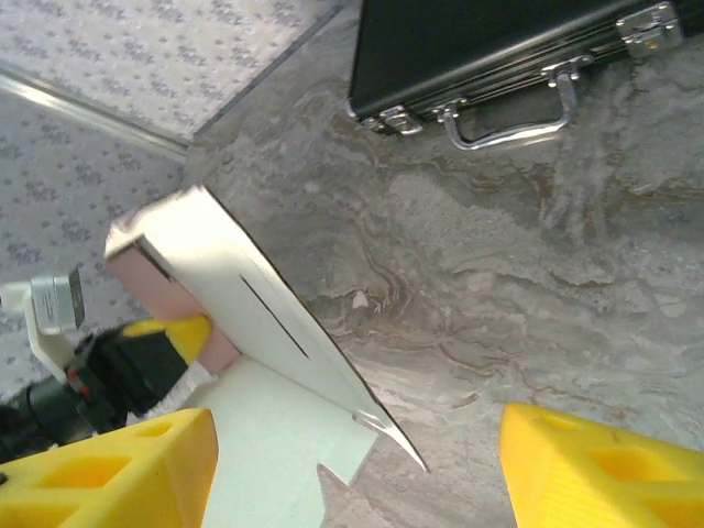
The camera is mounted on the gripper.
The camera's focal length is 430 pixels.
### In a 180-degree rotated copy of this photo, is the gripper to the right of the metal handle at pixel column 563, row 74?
yes

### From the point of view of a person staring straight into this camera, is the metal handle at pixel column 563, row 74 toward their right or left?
left

